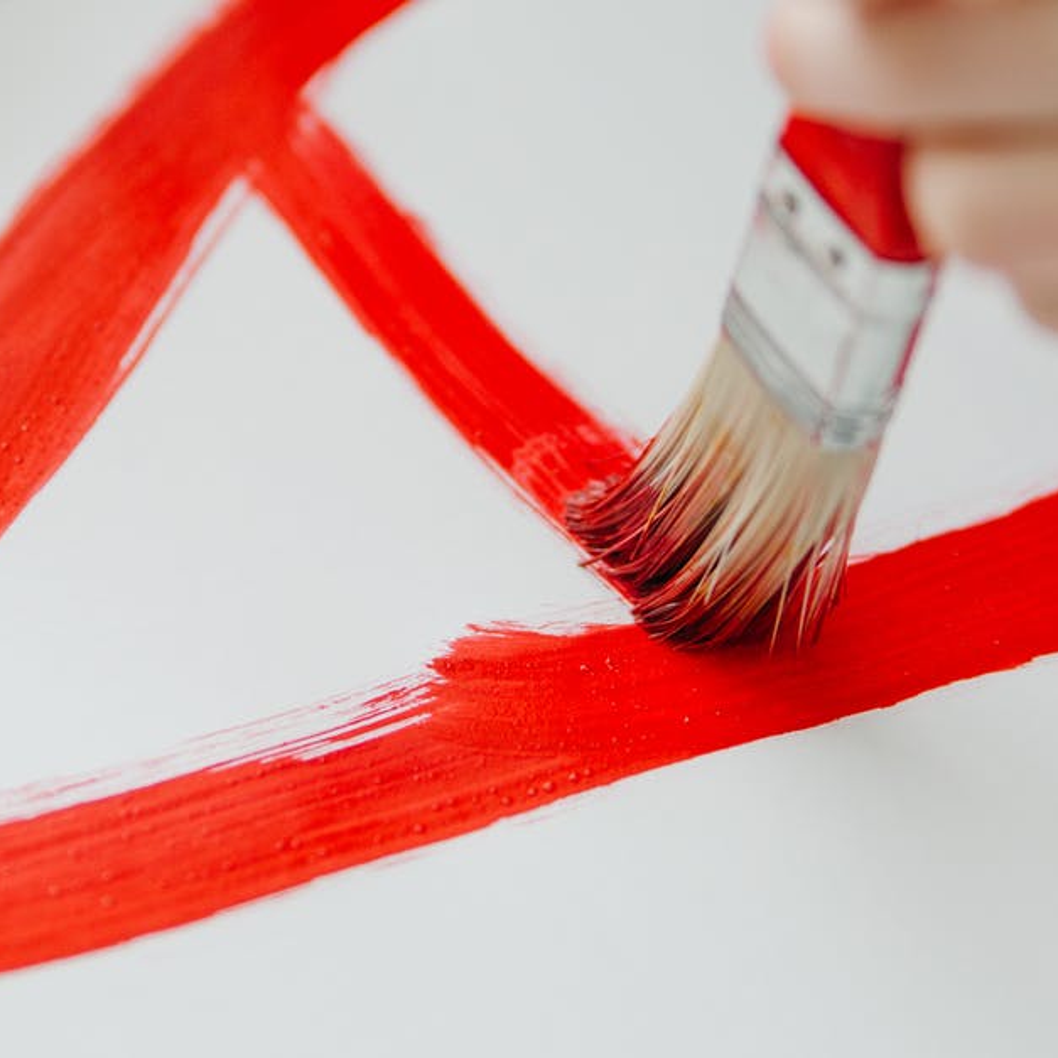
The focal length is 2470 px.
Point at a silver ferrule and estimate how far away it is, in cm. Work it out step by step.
Location: (822, 313)
Edges: (771, 161), (868, 444)
Size in the image = sqrt((868 - 771)^2 + (444 - 161)^2) = 299 px
Actual size ≈ 3.7 cm
Distance = focal length * actual size / size in the image = 2470 * 3.7 / 299 = 30.6 cm
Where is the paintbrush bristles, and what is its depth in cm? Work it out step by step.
Location: (729, 515)
Edges: (640, 621), (807, 431)
Size in the image = sqrt((807 - 640)^2 + (621 - 431)^2) = 253 px
Actual size ≈ 3.5 cm
Distance = focal length * actual size / size in the image = 2470 * 3.5 / 253 = 34.2 cm
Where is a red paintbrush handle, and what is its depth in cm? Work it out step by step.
Location: (858, 183)
Edges: (793, 113), (923, 259)
Size in the image = sqrt((923 - 793)^2 + (259 - 113)^2) = 195 px
Actual size ≈ 2.3 cm
Distance = focal length * actual size / size in the image = 2470 * 2.3 / 195 = 29.1 cm
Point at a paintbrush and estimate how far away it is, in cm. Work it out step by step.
Location: (773, 409)
Edges: (680, 643), (883, 140)
Size in the image = sqrt((883 - 680)^2 + (643 - 140)^2) = 542 px
Actual size ≈ 7.1 cm
Distance = focal length * actual size / size in the image = 2470 * 7.1 / 542 = 32.4 cm
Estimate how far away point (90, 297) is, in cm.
40.1
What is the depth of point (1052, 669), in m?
0.362
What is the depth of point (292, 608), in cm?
37.0
